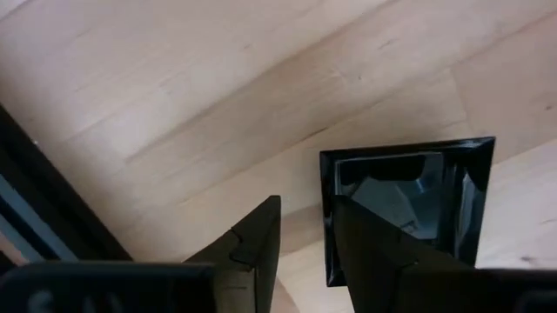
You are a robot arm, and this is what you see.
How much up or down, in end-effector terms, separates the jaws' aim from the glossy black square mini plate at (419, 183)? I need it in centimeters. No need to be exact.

1 centimetre up

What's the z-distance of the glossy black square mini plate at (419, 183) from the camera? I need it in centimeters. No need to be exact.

approximately 11 centimetres

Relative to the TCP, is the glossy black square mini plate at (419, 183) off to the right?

yes

